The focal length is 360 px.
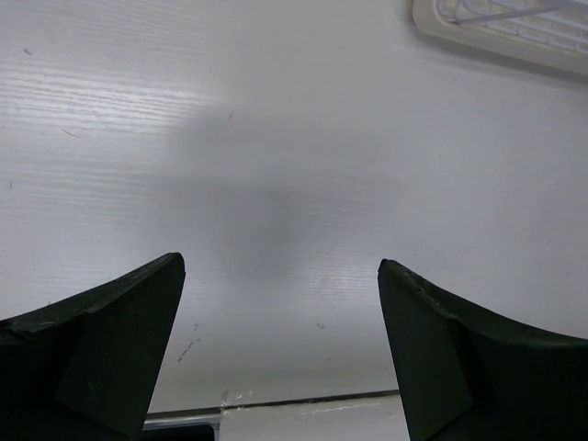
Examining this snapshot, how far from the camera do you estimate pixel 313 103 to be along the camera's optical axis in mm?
298

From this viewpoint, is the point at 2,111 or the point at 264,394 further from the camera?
the point at 264,394

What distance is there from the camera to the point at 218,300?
0.318m

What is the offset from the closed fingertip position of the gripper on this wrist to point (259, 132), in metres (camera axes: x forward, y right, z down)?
(0.143, -0.022, -0.090)

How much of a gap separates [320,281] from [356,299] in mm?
45

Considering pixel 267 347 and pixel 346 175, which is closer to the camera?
pixel 346 175

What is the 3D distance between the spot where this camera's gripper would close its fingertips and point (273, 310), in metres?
0.196

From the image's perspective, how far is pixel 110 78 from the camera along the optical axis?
25.5 cm

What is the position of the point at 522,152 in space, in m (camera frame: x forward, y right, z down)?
(0.365, 0.233, -0.072)

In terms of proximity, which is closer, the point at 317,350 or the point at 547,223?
the point at 317,350

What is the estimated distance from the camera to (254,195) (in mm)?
303

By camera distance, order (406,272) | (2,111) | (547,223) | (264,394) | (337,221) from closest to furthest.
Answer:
(406,272) < (2,111) < (337,221) < (264,394) < (547,223)

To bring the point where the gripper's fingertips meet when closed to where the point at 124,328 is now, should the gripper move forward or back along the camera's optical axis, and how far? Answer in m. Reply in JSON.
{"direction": "back", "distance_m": 0.050}

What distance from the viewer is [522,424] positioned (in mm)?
60

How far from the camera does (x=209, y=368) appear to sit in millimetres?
333

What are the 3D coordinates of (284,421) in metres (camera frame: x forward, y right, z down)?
(0.365, -0.010, 0.201)

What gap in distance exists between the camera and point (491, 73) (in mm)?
334

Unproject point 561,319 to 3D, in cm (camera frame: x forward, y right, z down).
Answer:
(44.3, 33.2, 11.8)

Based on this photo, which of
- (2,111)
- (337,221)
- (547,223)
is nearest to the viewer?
(2,111)

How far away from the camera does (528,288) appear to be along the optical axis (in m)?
0.410

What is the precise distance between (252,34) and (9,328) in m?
0.262

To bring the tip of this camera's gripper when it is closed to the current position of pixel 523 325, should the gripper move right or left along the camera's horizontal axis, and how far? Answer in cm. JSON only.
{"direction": "right", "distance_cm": 5.8}

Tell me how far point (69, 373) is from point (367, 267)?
300mm

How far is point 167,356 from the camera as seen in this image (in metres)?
0.319

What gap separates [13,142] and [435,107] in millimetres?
338

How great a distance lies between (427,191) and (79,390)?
0.327 m
